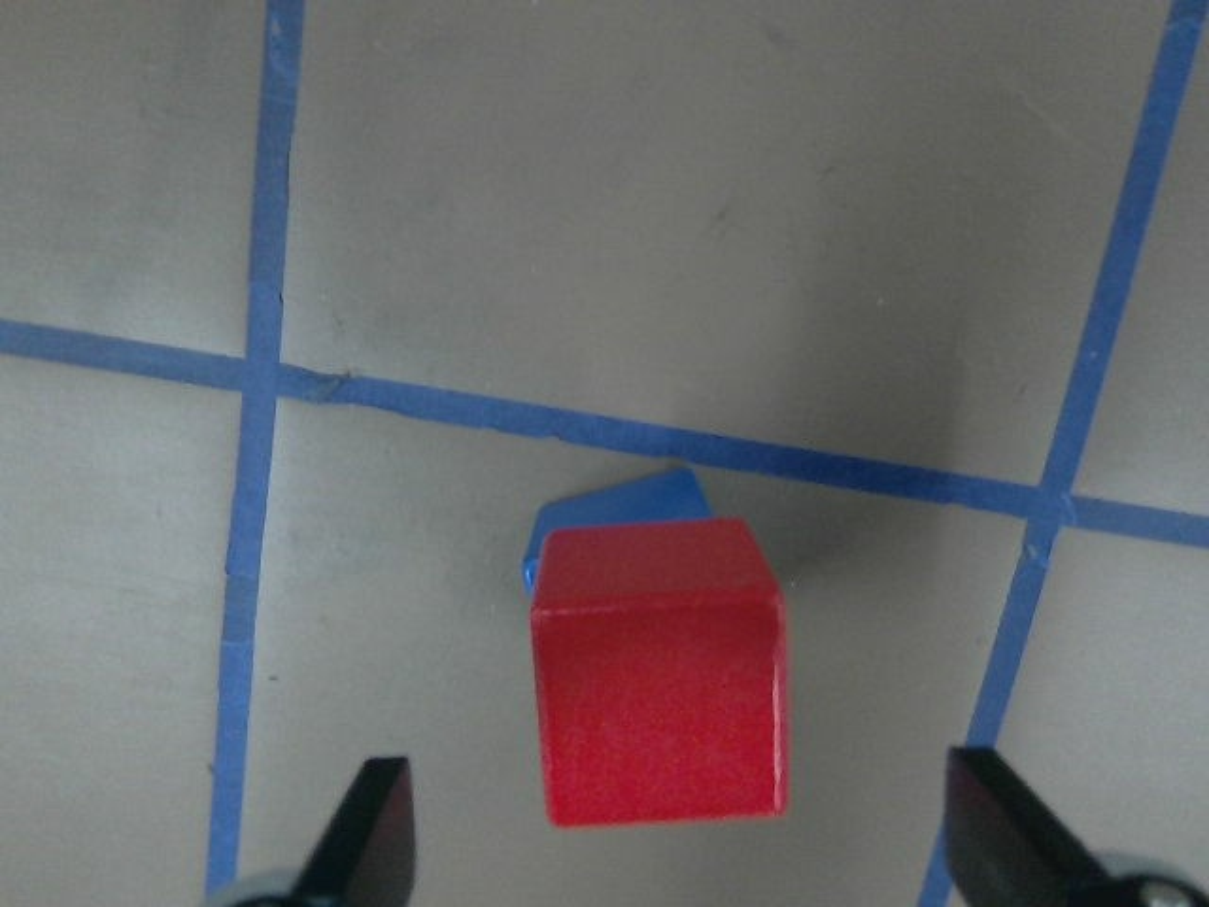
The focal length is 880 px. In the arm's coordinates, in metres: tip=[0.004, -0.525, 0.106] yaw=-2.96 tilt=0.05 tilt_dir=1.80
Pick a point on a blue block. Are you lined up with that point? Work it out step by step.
Blue block: at (669, 496)
Spot straight below the gripper: (670, 752)
Gap right in the image ≈ 0.005 m
Gap up in the image ≈ 0.034 m
Image right, in the arm's axes = (cos(yaw), sin(yaw)) = (cos(-2.96), sin(-2.96)) = (-0.984, -0.181)
Image up, in the arm's axes = (-sin(yaw), cos(yaw)) = (0.181, -0.984)
Move = gap right * image right + gap up * image up = 0.005 * (-0.984, -0.181) + 0.034 * (0.181, -0.984) = (0.001, -0.034) m
New position = tip + move = (0.004, -0.525) + (0.001, -0.034) = (0.005, -0.559) m
Distance to move = sqrt(0.001^2 + (-0.034)^2) = 0.034 m
Lined up (within 0.02 m)? 0.034 >= 0.02, so no
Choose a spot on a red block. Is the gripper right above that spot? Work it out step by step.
Red block: at (656, 622)
Spot straight below the gripper: (670, 752)
Gap right in the image ≈ -0.002 m
Gap up in the image ≈ 0.027 m
Image right, in the arm's axes = (cos(yaw), sin(yaw)) = (cos(-2.96), sin(-2.96)) = (-0.984, -0.181)
Image up, in the arm's axes = (-sin(yaw), cos(yaw)) = (0.181, -0.984)
Move = gap right * image right + gap up * image up = -0.002 * (-0.984, -0.181) + 0.027 * (0.181, -0.984) = (0.007, -0.026) m
New position = tip + move = (0.004, -0.525) + (0.007, -0.026) = (0.011, -0.551) m
Distance to move = sqrt(0.007^2 + (-0.026)^2) = 0.027 m
Lined up (within 0.02 m)? 0.027 >= 0.02, so no
